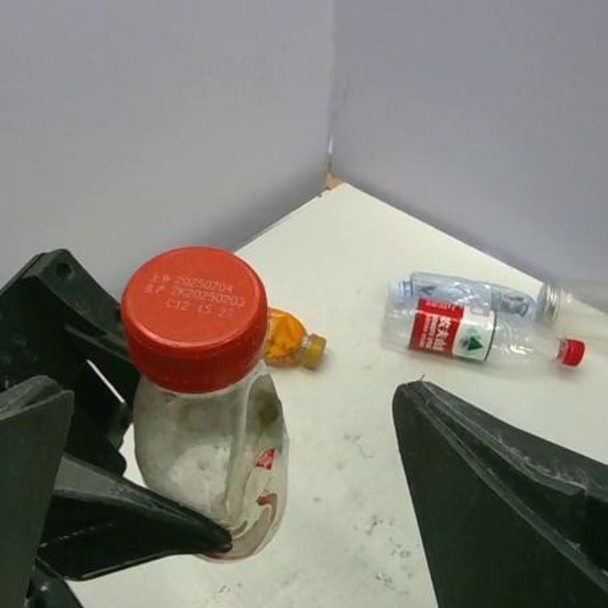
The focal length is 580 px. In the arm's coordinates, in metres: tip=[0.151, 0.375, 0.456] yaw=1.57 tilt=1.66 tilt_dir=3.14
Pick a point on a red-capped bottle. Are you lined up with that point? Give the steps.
Red-capped bottle: at (210, 433)
Spot straight below the gripper: below the image
Offset right in the image ~ -0.009 m
Offset up in the image ~ 0.008 m
Image right, in the arm's axes = (cos(yaw), sin(yaw)) = (cos(1.57), sin(1.57)) = (0.001, 1.000)
Image up, in the arm's axes = (-sin(yaw), cos(yaw)) = (-1.000, 0.001)
Move = offset right * image right + offset up * image up = -0.009 * (0.001, 1.000) + 0.008 * (-1.000, 0.001) = (-0.008, -0.009) m
Goal = tip + move = (0.151, 0.375) + (-0.008, -0.009) = (0.143, 0.366) m
Length of the move = sqrt((-0.008)**2 + (-0.009)**2) = 0.012 m
Lined up (within 0.02 m)? 0.012 < 0.02, so yes
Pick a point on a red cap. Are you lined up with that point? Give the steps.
Red cap: at (196, 302)
Spot straight below the gripper: below the image
Offset right in the image ~ -0.008 m
Offset up in the image ~ 0.019 m
Image right, in the arm's axes = (cos(yaw), sin(yaw)) = (cos(1.57), sin(1.57)) = (0.001, 1.000)
Image up, in the arm's axes = (-sin(yaw), cos(yaw)) = (-1.000, 0.001)
Move = offset right * image right + offset up * image up = -0.008 * (0.001, 1.000) + 0.019 * (-1.000, 0.001) = (-0.019, -0.008) m
Goal = tip + move = (0.151, 0.375) + (-0.019, -0.008) = (0.132, 0.367) m
Length of the move = sqrt((-0.019)**2 + (-0.008)**2) = 0.021 m
Lined up (within 0.02 m)? 0.021 >= 0.02, so no
